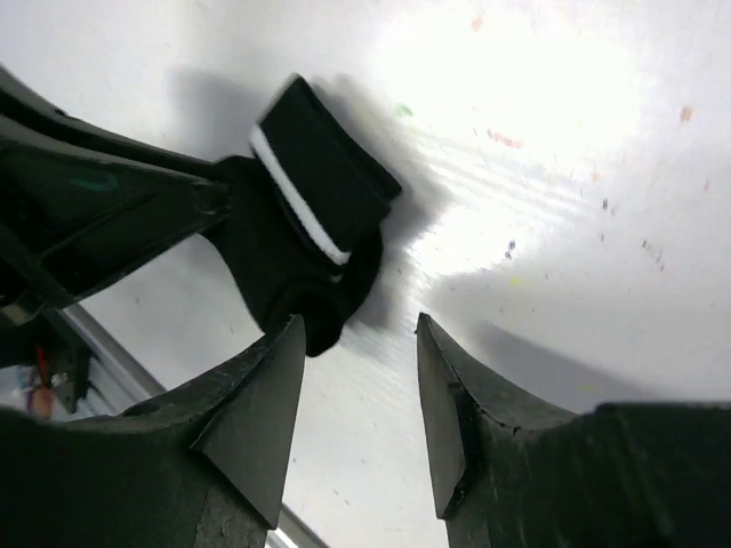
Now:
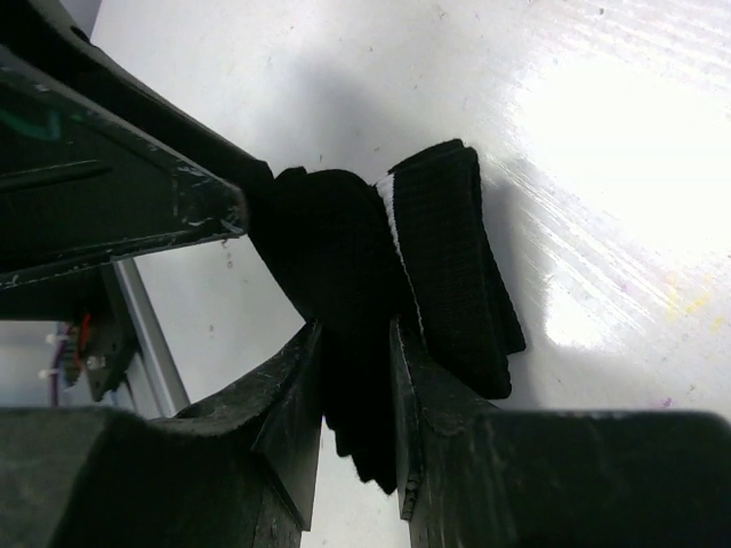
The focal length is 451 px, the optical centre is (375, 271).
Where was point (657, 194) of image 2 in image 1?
[337, 71]
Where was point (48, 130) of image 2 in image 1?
moved
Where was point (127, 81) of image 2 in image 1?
moved
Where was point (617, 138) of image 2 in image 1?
[311, 49]
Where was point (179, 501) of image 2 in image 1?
on the gripper
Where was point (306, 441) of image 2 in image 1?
on the gripper
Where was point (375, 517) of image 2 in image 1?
hidden
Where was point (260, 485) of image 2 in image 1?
on the gripper
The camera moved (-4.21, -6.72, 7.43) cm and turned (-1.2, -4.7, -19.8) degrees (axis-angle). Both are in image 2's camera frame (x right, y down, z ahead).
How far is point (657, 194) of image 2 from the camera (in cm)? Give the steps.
In image 1: (337, 71)
Lens distortion: small
Corrected for the turn = (337, 71) rotated by (1.2, 4.7, 19.8) degrees = (446, 64)
Shift in x = 446 - 657 = -211 px
Pixels from centre = 446 - 375 = 71 px
Depth = (focal length * move right - pixels from centre * move ahead) / shift = (451 * (-4.21) - 71 * 7.43) / (-211) = (-1898.71 - 527.53) / (-211) = -2426.24 / (-211) = 11.5 cm
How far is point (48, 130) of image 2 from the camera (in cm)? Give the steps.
In image 1: it moved, so can't triangulate
Estimated depth ≈ 10.5 cm
